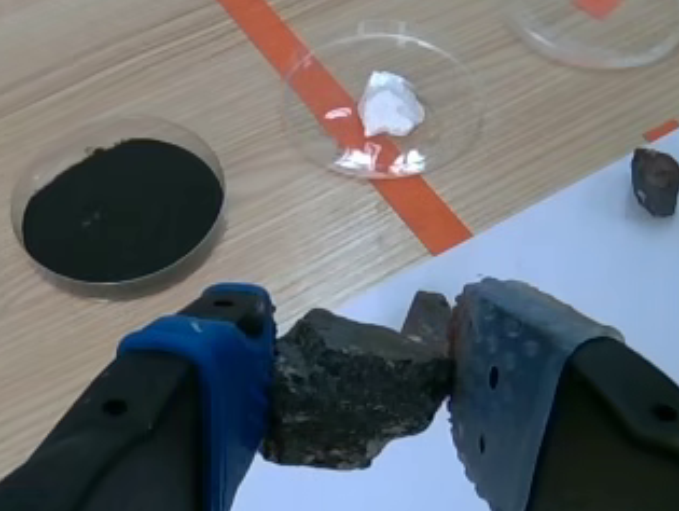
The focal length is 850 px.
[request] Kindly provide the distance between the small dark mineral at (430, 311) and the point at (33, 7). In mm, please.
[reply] 269
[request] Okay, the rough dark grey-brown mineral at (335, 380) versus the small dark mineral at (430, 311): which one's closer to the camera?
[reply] rough dark grey-brown mineral
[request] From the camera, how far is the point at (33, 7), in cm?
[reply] 43.2
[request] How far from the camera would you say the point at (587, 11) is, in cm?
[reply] 43.3
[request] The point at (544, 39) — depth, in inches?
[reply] 16.5
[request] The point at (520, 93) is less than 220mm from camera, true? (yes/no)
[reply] no
